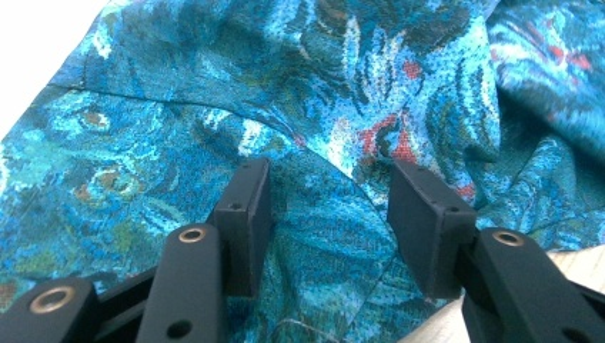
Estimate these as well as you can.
- Find the depth of the spot at pixel (313, 149). Roughly is fine. Tell me briefly.
- Roughly 11 cm.
- quick check: the spot at pixel (119, 49) or the spot at pixel (438, 273) closer to cam? Tell me briefly.
- Looks like the spot at pixel (438, 273).
- distance from camera to the spot at pixel (277, 219)? Roughly is fine. Tell me briefly.
- Estimated at 11 cm.
- Does the spot at pixel (360, 123) or the spot at pixel (425, 250) sit farther from the camera? Answer in a sentence.
- It would be the spot at pixel (360, 123).
